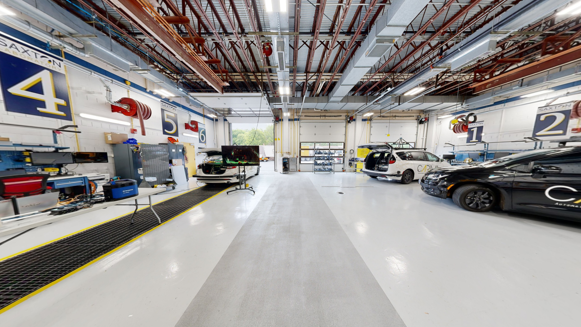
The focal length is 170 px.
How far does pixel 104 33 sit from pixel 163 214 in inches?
193

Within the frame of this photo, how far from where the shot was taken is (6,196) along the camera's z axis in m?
2.05

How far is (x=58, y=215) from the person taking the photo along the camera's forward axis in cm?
176

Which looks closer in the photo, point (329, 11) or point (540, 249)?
point (540, 249)

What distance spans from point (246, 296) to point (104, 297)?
1.31m

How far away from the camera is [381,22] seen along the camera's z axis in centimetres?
363

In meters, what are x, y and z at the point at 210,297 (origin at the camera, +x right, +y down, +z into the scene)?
(-0.74, 1.25, 1.52)

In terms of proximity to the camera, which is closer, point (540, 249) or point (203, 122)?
point (540, 249)

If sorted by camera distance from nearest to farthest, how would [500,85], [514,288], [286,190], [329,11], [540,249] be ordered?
1. [514,288]
2. [540,249]
3. [329,11]
4. [286,190]
5. [500,85]

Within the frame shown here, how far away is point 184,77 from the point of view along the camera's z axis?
22.3ft

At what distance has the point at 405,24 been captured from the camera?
3466 mm

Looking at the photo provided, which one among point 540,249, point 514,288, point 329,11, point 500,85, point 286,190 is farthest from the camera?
point 500,85

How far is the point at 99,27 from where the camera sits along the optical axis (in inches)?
168

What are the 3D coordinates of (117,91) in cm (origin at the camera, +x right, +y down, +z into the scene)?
(-579, -242, 559)

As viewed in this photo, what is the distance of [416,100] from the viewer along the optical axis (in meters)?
8.84

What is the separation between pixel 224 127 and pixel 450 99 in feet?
44.2

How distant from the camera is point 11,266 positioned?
6.40ft

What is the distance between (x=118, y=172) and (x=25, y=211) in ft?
15.1

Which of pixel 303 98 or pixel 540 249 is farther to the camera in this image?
pixel 303 98

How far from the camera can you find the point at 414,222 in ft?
10.1

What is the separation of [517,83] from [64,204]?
47.6ft

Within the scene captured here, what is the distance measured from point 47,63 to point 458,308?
8564 mm

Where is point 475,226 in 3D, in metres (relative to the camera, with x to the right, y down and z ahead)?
(3.24, 1.11, 2.88)
